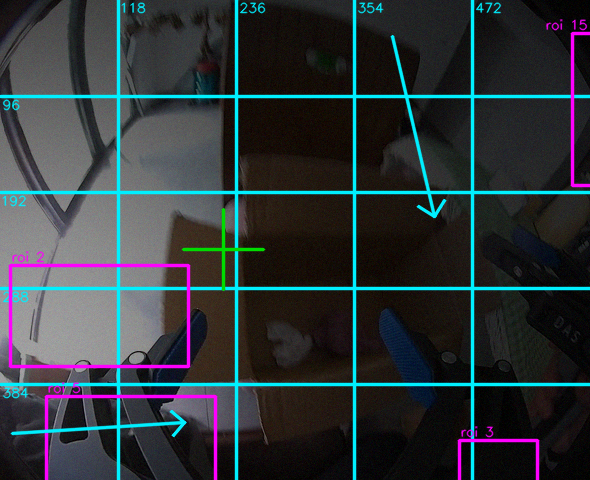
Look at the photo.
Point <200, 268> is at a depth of 19.5 centimeters.
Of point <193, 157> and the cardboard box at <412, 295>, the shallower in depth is the cardboard box at <412, 295>.
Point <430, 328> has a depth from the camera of 32.0 centimeters.
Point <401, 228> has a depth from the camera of 31.0 centimeters.
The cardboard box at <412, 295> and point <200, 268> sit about 35.9 centimeters from each other.
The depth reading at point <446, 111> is 254.5 centimeters.
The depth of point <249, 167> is 21.9 centimeters.
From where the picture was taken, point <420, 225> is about 31.8 centimeters away.
